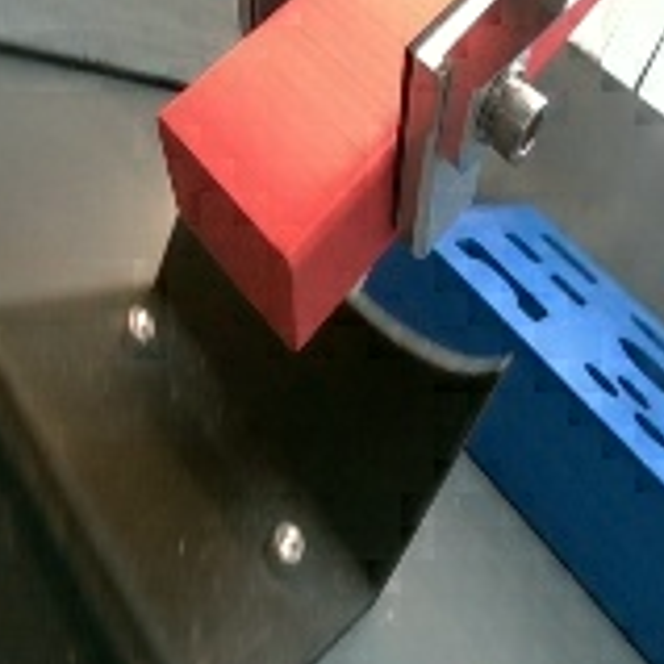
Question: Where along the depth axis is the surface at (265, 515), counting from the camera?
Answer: 20 centimetres

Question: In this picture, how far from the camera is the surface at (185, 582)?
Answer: 17 centimetres

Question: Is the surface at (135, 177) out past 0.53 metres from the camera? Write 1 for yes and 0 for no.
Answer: 0

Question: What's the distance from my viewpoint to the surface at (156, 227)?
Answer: 29 centimetres

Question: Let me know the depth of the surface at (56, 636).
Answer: 15 centimetres

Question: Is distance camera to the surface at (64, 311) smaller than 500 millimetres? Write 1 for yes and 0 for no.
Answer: 1

